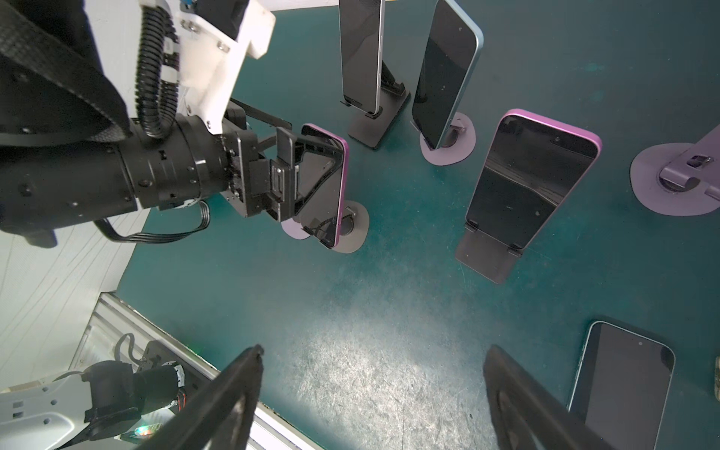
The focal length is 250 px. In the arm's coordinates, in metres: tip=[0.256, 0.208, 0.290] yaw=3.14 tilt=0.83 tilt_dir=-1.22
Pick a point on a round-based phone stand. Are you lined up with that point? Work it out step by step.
Round-based phone stand: pixel (448, 155)
Where the gripper would land if lowered vertically: (441, 316)
Error right in the image ≈ 0.030 m
Error up in the image ≈ 0.220 m
Image right, in the arm's axes = (cos(yaw), sin(yaw)) = (cos(3.14), sin(3.14)) = (-1.000, 0.002)
Image up, in the arm's axes = (-sin(yaw), cos(yaw)) = (-0.002, -1.000)
Move = error right × image right + error up × image up = 0.030 × (-1.000, 0.002) + 0.220 × (-0.002, -1.000) = (-0.030, -0.220) m
Target = tip + move = (0.256, 0.208) + (-0.030, -0.220) = (0.226, -0.012) m
Length of the move = √((-0.030)² + (-0.220)²) = 0.222 m
Lined up (within 0.02 m)? 0.222 ≥ 0.02, so no
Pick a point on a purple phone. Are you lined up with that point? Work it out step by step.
Purple phone: pixel (543, 153)
Where the gripper would land if lowered vertically: (441, 316)
Error right in the image ≈ 0.104 m
Error up in the image ≈ 0.123 m
Image right, in the arm's axes = (cos(yaw), sin(yaw)) = (cos(3.14), sin(3.14)) = (-1.000, 0.002)
Image up, in the arm's axes = (-sin(yaw), cos(yaw)) = (-0.002, -1.000)
Move = error right × image right + error up × image up = 0.104 × (-1.000, 0.002) + 0.123 × (-0.002, -1.000) = (-0.104, -0.123) m
Target = tip + move = (0.256, 0.208) + (-0.104, -0.123) = (0.152, 0.085) m
Length of the move = √((-0.104)² + (-0.123)²) = 0.161 m
Lined up (within 0.02 m)? 0.161 ≥ 0.02, so no
